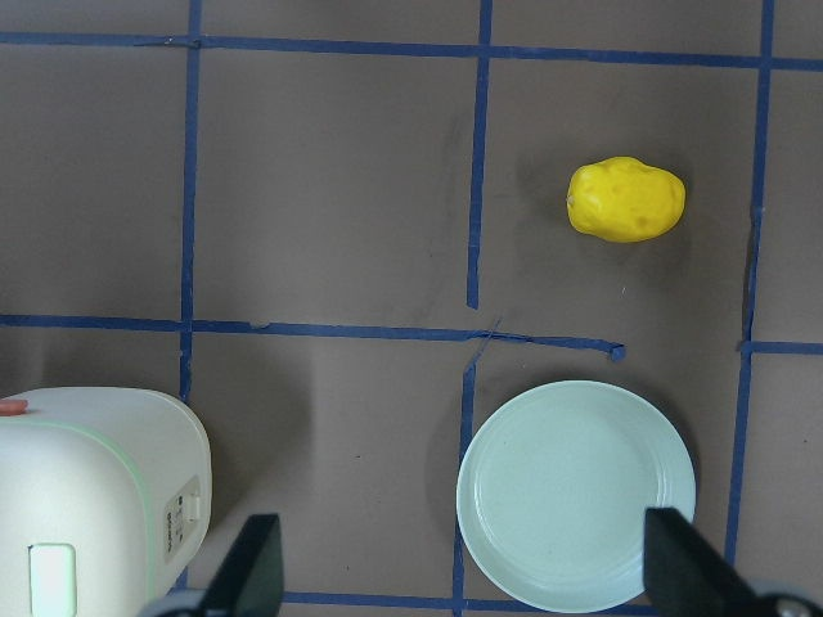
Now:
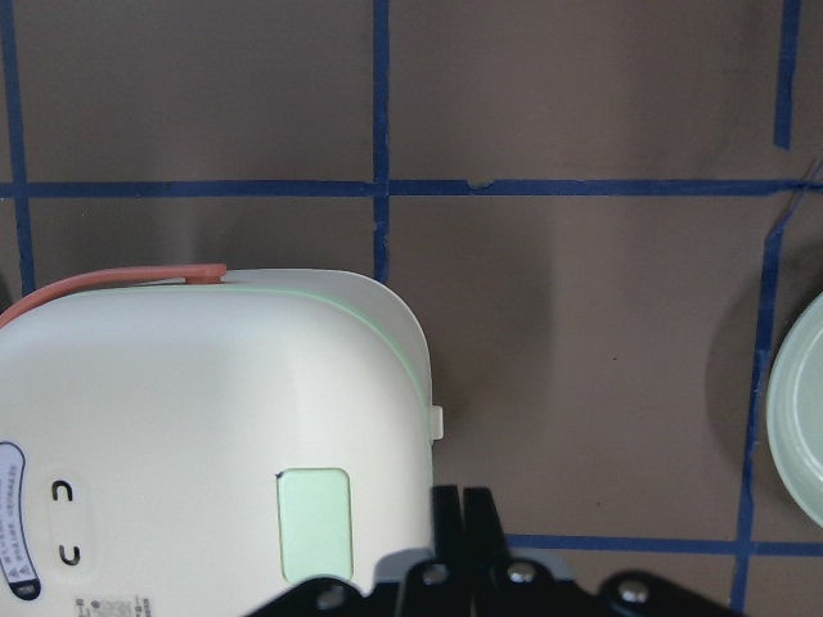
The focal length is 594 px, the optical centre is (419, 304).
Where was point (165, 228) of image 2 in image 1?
[22, 349]
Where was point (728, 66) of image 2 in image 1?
[433, 250]
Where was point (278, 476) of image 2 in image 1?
[29, 547]
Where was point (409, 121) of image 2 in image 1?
[208, 279]
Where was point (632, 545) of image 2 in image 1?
[374, 601]
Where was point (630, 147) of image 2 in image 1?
[366, 303]
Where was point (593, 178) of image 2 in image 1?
[340, 324]
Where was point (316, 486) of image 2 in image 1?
[53, 555]
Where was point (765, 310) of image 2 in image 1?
[465, 423]
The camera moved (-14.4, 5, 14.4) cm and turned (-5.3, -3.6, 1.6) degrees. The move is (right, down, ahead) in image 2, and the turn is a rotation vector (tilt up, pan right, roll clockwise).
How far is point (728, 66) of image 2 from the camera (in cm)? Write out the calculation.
In image 1: (433, 250)
Lens distortion: small
With the camera's turn undone = (433, 250) rotated by (5.3, 3.6, -1.6) degrees = (469, 193)
Shift in x = 469 - 728 = -259 px
Pixels from centre = 469 - 419 = 50 px
Depth = (focal length × move right - pixels from centre × move ahead) / shift = (594 × (-14.4) - 50 × 14.4) / (-259) = (-8553.6 - 720) / (-259) = -9273.6 / (-259) = 35.8 cm
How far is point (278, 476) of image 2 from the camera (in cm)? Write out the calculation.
In image 1: (29, 547)
Lens distortion: small
With the camera's turn undone = (29, 547) rotated by (5.3, 3.6, -1.6) degrees = (97, 487)
Shift in x = 97 - 278 = -181 px
Pixels from centre = 97 - 419 = -322 px
Depth = (focal length × move right - pixels from centre × move ahead) / shift = (594 × (-14.4) - (-322) × 14.4) / (-181) = (-8553.6 - (-4636.8)) / (-181) = -3916.8 / (-181) = 21.6 cm
